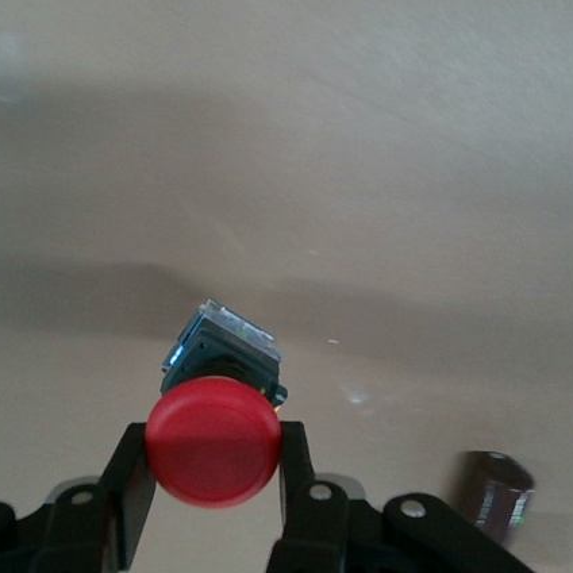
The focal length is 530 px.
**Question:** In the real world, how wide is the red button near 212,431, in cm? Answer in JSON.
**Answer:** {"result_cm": 3.7}

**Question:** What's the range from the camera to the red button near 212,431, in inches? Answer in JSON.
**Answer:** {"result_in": 5.6}

